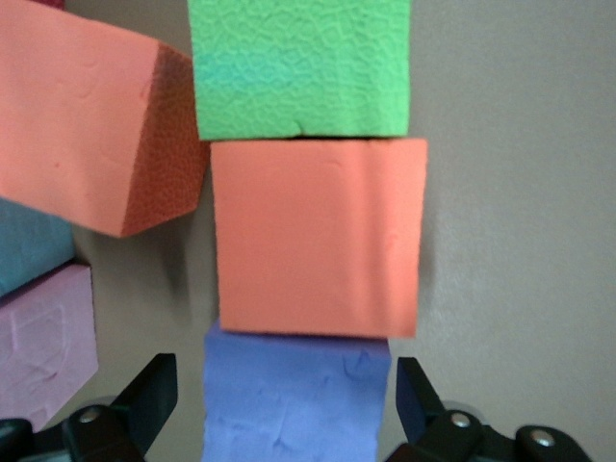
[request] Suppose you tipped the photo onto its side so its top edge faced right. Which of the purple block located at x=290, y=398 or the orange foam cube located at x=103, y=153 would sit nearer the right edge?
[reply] the orange foam cube
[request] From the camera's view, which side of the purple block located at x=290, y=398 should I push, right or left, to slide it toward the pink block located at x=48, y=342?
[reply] right
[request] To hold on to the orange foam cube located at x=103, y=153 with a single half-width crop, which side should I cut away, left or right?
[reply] right
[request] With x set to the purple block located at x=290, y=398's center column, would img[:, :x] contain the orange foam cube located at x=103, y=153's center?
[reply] yes
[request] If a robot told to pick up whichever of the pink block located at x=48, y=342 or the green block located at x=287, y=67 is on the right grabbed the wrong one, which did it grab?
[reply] the pink block
